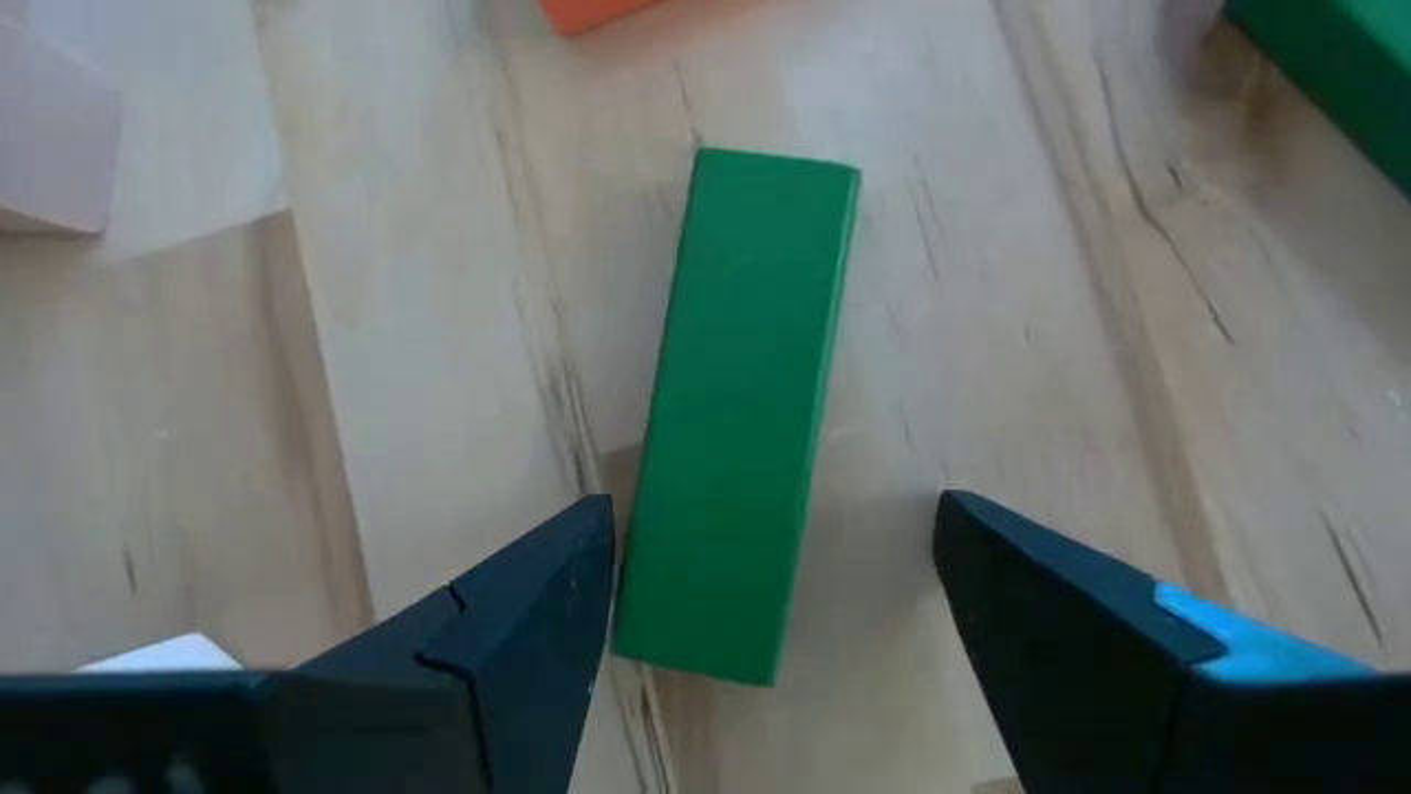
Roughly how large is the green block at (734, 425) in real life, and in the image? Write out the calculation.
Real size ≈ 7.2 cm
Edges: (693, 671), (780, 158)
Apparent size = sqrt((780 - 693)^2 + (671 - 158)^2) = 520 px
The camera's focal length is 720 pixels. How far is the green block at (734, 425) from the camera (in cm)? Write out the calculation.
Distance = focal length * real size / apparent size = 720 * 7.2 / 520 = 10.0 cm
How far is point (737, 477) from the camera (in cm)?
9.9
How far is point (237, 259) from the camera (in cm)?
12.7
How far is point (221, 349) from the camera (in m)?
0.126
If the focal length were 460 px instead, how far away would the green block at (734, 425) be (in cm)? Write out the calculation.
Distance = focal length * real size / apparent size = 460 * 7.2 / 520 = 6.4 cm
